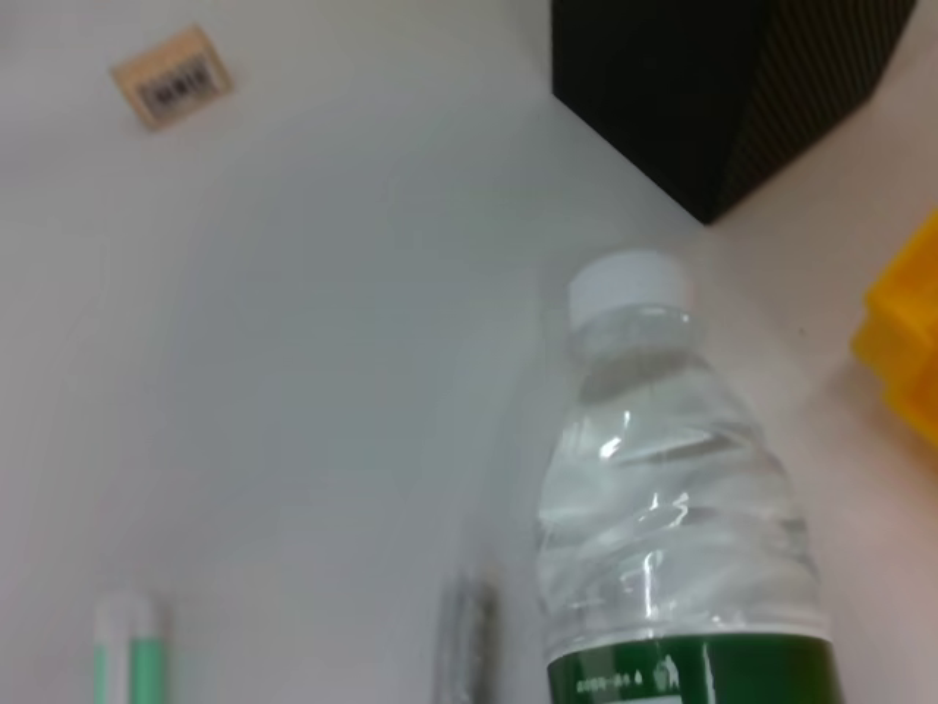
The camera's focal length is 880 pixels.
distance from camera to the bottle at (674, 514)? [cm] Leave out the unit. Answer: 16.9
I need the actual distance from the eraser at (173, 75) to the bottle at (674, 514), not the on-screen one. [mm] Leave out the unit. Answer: 209
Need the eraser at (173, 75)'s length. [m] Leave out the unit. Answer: 0.032
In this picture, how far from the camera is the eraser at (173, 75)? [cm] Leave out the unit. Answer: 28.0
